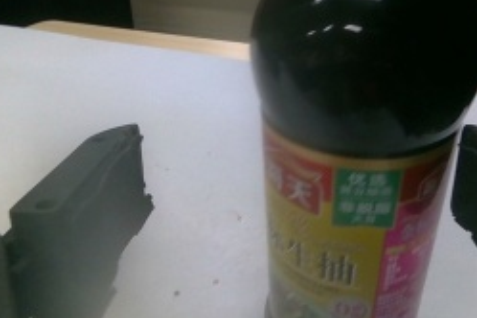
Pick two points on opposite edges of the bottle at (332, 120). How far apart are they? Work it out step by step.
Physical size ~ 4.2 cm
Endpoints: (263, 120), (460, 120)
Size in pixels = 460 - 263 = 197 px
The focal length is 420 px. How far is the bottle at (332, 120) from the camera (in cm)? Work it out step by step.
Distance from the camera = focal length * physical size / size in pixels = 420 * 4.2 / 197 = 9.0 cm
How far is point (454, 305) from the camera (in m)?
0.21
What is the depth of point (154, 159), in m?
0.34
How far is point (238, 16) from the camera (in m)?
1.65
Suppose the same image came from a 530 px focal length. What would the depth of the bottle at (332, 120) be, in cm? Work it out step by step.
Distance from the camera = focal length * physical size / size in pixels = 530 * 4.2 / 197 = 11.3 cm
